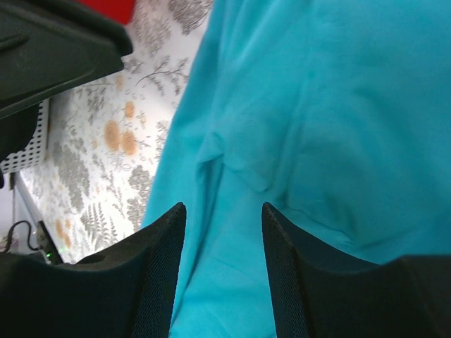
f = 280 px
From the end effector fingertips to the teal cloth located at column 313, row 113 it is 8 cm.
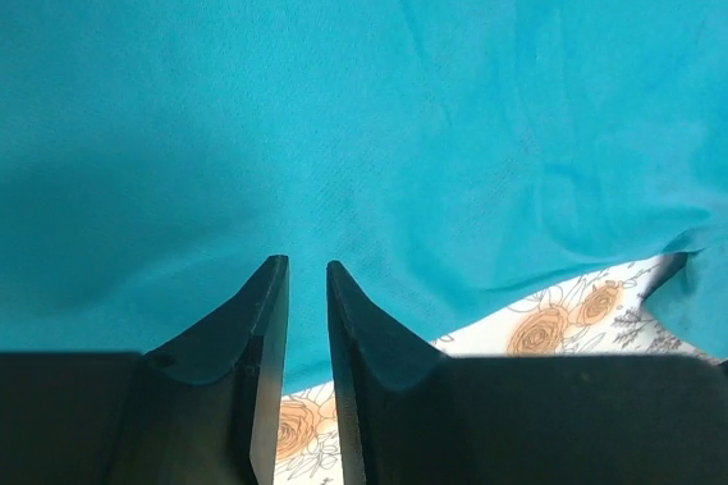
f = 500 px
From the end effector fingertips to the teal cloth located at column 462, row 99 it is 9 cm.
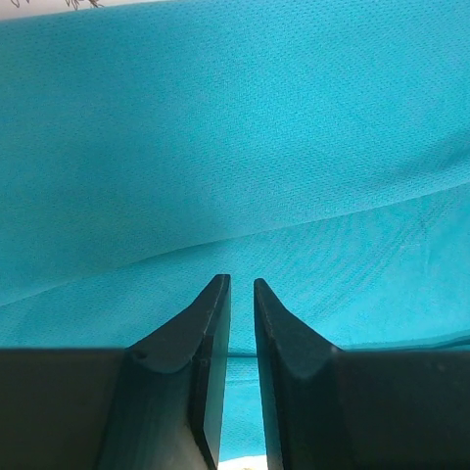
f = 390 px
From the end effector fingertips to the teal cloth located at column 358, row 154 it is 8 cm.
